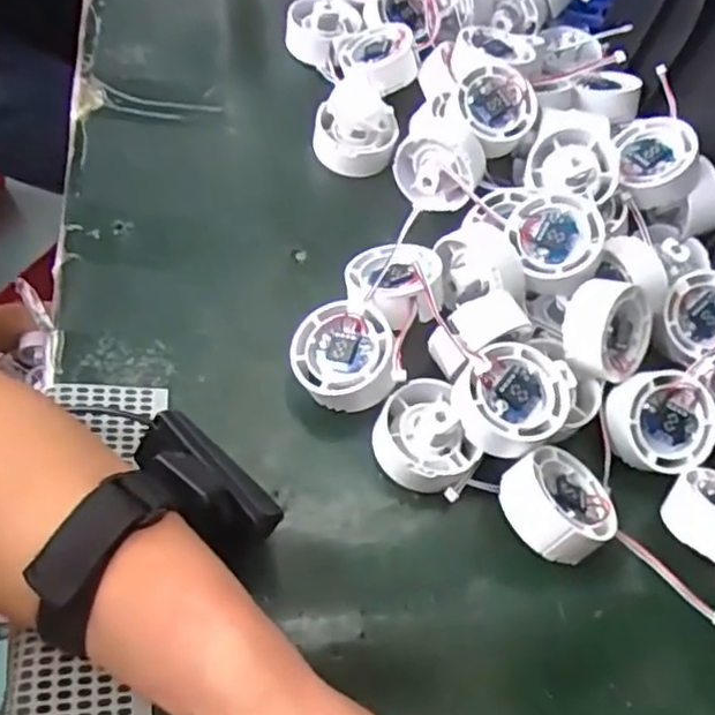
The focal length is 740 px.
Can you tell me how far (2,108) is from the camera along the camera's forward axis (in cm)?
75.8

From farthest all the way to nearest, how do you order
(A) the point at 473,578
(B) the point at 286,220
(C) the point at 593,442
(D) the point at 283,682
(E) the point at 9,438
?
(B) the point at 286,220 > (C) the point at 593,442 > (A) the point at 473,578 > (E) the point at 9,438 > (D) the point at 283,682

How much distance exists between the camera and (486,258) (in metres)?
0.415

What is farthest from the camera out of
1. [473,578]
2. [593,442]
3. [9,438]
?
[593,442]

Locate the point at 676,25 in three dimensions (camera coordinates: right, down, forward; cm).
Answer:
(21.6, -22.4, 50.0)

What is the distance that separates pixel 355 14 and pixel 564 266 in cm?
28.0

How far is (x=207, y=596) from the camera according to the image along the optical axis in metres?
0.257

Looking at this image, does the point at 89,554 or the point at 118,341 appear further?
the point at 118,341

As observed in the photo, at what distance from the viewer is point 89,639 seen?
268 mm

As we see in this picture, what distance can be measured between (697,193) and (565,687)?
0.301m

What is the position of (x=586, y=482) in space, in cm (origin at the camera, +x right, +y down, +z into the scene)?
(11.5, 6.3, 37.3)

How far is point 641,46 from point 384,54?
0.615 feet

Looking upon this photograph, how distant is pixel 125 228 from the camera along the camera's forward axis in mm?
431

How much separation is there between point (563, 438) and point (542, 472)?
0.149 ft

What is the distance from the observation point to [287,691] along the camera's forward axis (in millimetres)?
242

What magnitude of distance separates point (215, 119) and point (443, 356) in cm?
24.0

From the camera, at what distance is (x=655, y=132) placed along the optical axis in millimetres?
468

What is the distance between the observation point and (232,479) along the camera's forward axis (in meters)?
0.321

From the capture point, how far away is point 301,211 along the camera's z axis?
0.470m

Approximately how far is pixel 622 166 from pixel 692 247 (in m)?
0.070

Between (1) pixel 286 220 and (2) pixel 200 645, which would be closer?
(2) pixel 200 645

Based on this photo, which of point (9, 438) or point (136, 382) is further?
point (136, 382)

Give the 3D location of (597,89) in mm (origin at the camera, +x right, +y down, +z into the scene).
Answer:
(174, -194, 534)
